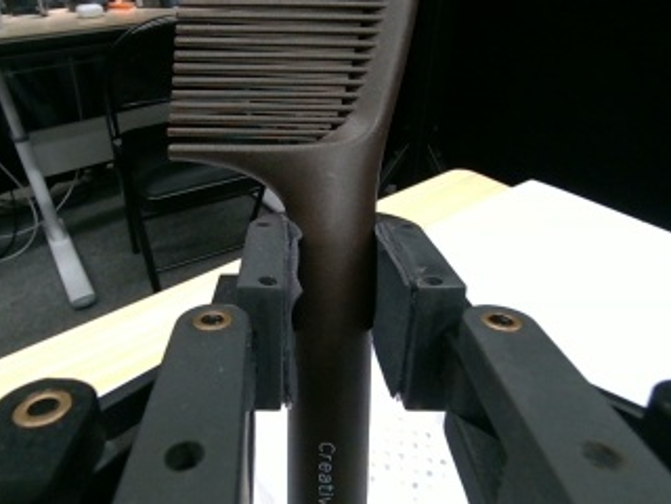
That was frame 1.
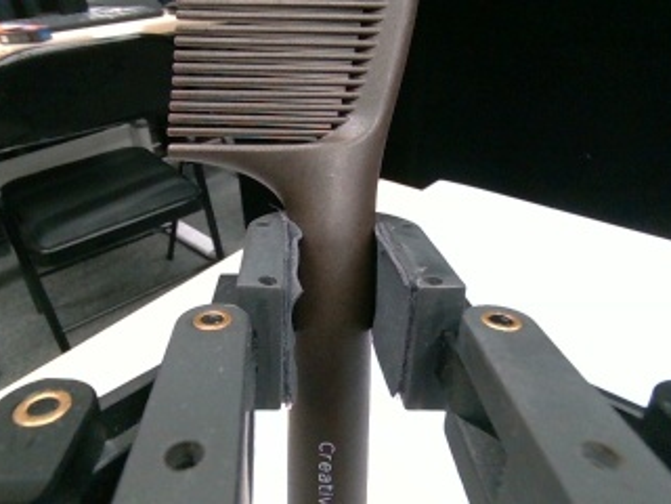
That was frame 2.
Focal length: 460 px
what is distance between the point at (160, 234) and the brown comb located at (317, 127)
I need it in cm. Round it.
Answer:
172
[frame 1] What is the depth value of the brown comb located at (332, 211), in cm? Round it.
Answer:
10
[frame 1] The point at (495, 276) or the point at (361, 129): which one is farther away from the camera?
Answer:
point at (495, 276)
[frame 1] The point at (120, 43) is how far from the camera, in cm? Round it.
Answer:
80
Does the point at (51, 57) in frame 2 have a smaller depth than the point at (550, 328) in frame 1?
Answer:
no
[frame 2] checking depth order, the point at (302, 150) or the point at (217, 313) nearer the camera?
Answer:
point at (217, 313)
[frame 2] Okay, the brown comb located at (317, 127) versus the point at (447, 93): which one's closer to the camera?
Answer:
brown comb located at (317, 127)
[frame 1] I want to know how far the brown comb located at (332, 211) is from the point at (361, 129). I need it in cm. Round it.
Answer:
2
